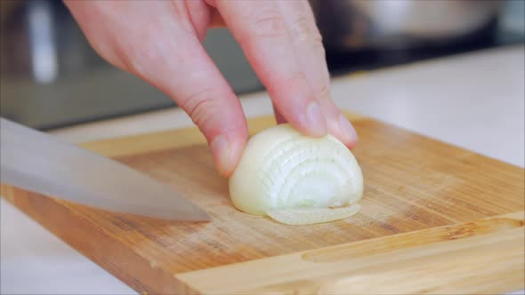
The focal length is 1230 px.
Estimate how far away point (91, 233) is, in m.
0.639
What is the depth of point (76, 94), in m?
0.880
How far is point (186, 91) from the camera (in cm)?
66.7
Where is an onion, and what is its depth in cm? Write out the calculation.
Pixel: (295, 177)
Opposite edges: (233, 173), (361, 184)
Size in pixels = sqrt((361 - 233)^2 + (184 - 173)^2) = 128 px
True size: about 6.8 cm
Distance from the camera = focal length * true size / size in pixels = 1230 * 6.8 / 128 = 65.3 cm
